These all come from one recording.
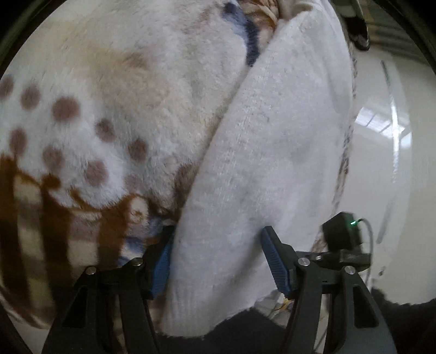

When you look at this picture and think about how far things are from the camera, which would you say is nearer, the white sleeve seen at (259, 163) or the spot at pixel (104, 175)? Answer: The spot at pixel (104, 175)
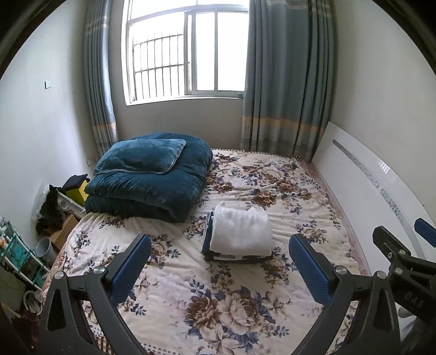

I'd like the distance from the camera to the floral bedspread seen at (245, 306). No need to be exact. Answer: 569 millimeters
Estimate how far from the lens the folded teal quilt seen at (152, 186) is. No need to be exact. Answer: 905 millimeters
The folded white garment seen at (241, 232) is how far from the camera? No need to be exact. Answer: 672 millimeters
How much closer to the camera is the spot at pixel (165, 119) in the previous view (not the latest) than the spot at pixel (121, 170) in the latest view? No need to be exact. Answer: 977 millimeters
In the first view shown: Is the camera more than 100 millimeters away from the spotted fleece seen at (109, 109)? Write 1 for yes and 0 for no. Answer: 0
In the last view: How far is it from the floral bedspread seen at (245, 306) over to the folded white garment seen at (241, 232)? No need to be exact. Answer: 340 millimeters
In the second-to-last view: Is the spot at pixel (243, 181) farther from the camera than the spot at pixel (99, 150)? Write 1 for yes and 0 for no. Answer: 1
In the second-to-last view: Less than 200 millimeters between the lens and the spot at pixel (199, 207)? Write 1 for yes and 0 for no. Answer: 1
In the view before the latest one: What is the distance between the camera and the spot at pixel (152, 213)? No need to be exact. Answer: 98 millimeters
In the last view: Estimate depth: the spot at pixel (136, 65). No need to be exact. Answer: 1634 millimeters
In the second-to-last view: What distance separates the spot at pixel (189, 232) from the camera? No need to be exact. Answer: 104 millimeters
